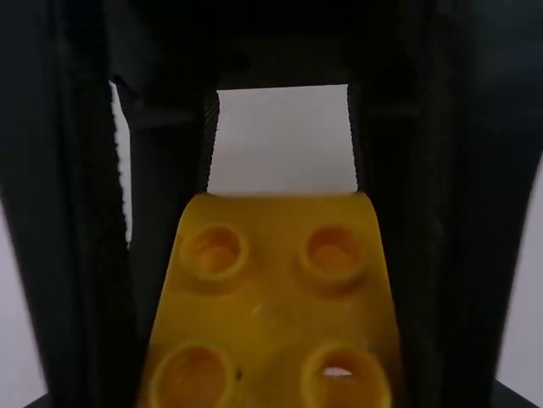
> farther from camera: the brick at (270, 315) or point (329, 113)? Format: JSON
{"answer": "point (329, 113)"}
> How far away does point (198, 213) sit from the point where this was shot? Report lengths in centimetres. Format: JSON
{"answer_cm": 6.2}
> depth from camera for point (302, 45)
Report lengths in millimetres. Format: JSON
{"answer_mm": 81}
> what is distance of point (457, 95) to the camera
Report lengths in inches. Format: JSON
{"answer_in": 1.3}
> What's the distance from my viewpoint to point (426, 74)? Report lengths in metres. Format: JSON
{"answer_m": 0.037}
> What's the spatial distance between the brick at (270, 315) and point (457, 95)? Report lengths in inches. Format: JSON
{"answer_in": 1.5}
